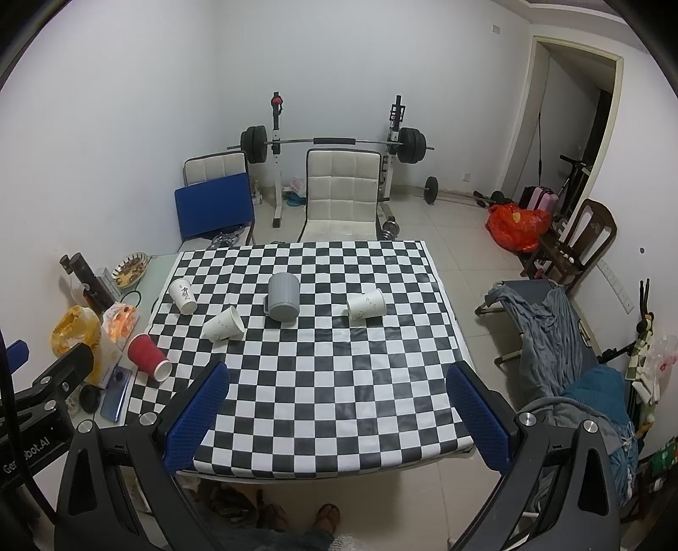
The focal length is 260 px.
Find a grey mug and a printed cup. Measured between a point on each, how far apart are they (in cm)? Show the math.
Grey mug: pixel (284, 296), depth ≈ 64.7 cm
Printed cup: pixel (182, 295), depth ≈ 64.8 cm
Offset across the image ≈ 30.4 cm
Depth offset = 64.8 − 64.7 = 0.1 cm
Straight-line distance = √(offset across the image² + depth offset²) = √(30.4² + 0.1²) = 30.4 cm
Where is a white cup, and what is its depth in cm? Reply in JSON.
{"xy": [223, 324], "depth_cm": 59.0}
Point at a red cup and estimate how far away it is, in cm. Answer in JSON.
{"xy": [148, 354], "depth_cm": 50.6}
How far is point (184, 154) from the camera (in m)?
1.264
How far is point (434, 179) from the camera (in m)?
2.449
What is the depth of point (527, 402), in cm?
106.3
